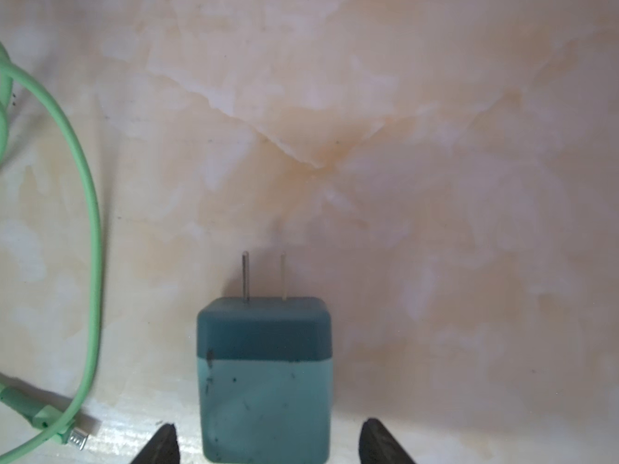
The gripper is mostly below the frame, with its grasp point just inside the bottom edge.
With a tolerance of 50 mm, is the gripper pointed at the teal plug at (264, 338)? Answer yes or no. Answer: Yes
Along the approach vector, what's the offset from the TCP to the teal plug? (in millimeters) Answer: 13 mm
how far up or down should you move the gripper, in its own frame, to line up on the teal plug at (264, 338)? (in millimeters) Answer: Up by 26 mm
